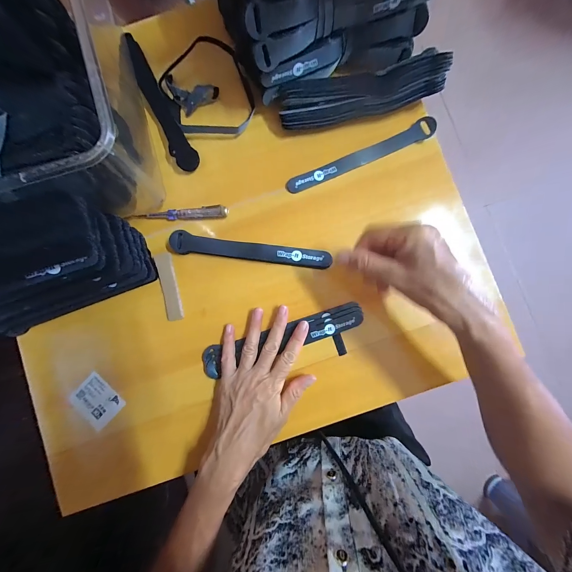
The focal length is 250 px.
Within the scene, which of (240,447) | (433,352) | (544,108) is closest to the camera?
(240,447)

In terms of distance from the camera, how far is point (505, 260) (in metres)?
1.243

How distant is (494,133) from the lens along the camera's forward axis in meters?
1.156

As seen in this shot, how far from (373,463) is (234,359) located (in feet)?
0.623

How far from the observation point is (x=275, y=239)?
33.0 centimetres

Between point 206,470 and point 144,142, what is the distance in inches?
15.67

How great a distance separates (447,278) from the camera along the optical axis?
204 mm

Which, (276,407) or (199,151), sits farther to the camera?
(199,151)

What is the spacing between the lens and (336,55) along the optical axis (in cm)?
29.2

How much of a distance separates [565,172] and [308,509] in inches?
62.09

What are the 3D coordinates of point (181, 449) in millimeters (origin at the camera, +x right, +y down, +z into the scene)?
(-131, 204, 316)

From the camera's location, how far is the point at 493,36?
3.046 feet

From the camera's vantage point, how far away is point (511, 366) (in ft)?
0.669

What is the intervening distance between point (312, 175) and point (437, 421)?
2.091 ft

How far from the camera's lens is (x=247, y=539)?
0.250m

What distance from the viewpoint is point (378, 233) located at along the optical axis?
0.241 m

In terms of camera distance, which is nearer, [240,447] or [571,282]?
[240,447]

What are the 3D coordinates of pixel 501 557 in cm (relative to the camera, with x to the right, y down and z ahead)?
(15.3, 19.2, 17.9)

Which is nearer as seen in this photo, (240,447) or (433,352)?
(240,447)

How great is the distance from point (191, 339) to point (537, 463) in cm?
36.8

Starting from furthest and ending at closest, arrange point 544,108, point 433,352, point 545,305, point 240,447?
1. point 545,305
2. point 544,108
3. point 433,352
4. point 240,447

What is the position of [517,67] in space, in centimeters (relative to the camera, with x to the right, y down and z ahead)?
(89.8, -84.7, 98.0)

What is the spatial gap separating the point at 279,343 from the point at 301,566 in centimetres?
19.1
